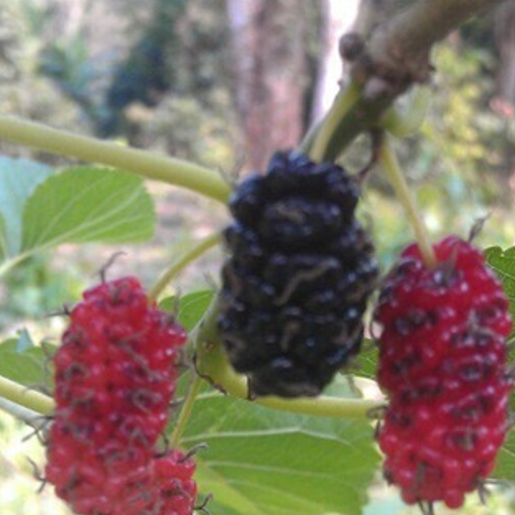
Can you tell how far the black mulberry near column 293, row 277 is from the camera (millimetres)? 126mm
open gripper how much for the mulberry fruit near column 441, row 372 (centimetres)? 1.2cm
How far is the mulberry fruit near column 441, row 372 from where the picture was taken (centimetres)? 12.9cm
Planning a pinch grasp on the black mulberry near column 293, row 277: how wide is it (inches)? 0.5in
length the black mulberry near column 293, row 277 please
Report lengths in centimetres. 2.2cm
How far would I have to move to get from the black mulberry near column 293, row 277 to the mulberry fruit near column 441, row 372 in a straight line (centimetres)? 1.6cm
